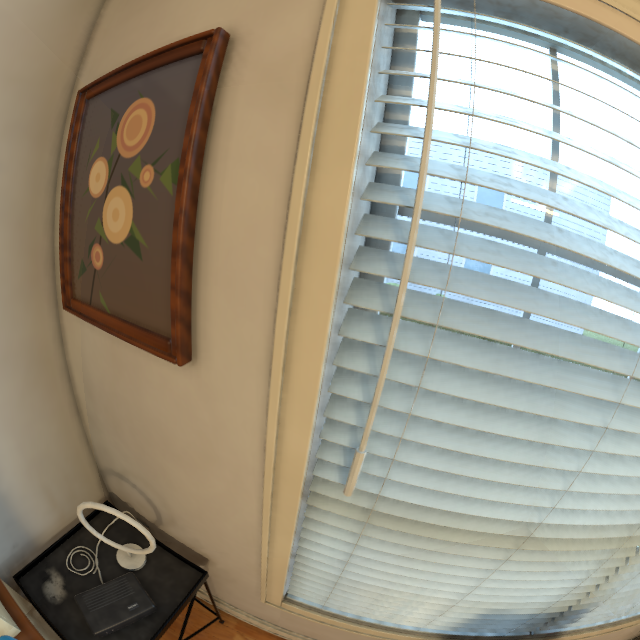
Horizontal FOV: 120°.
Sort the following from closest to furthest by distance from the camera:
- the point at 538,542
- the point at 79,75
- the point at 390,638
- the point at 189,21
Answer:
the point at 189,21, the point at 538,542, the point at 79,75, the point at 390,638

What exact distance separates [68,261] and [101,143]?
0.29 meters

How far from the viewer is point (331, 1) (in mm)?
242

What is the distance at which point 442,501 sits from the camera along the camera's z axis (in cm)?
42.3

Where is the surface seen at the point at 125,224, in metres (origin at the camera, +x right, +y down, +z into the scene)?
(-0.346, -0.170, 0.448)

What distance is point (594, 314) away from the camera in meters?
0.29

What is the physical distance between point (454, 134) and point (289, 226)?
0.24 metres

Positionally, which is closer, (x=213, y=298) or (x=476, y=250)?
(x=476, y=250)

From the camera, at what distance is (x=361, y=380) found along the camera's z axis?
429mm

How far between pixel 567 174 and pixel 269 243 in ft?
1.29

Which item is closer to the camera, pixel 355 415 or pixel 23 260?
pixel 355 415

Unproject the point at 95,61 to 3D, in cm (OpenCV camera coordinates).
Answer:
(-55.2, -63.6, 40.5)

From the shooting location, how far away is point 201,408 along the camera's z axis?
50.6 cm

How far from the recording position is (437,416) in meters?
0.38

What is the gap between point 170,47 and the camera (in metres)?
0.32

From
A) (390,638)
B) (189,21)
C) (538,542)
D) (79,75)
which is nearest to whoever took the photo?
(189,21)

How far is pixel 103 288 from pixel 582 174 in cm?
83.0

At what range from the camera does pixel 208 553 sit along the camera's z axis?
0.71 metres

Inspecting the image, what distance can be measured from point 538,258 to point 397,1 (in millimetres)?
435

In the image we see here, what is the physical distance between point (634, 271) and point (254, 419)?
0.61 metres

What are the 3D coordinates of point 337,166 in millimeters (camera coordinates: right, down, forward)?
(20, -174, 316)

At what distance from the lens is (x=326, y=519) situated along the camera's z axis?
0.51 m
